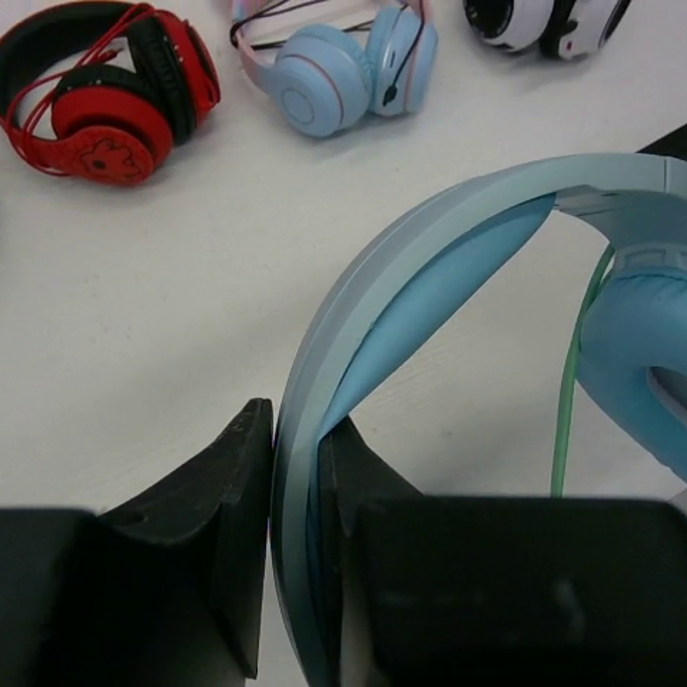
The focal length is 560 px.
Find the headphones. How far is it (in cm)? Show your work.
Location: (324, 82)
Edges: (245, 68), (431, 68)
Size in the image = 431 - 245 = 186 px
True size ≈ 15.3 cm
Depth = focal length · true size / size in the image = 560 · 15.3 / 186 = 46.1 cm
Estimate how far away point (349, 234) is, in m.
0.46
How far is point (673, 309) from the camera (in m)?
0.16
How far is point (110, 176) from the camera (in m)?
0.42
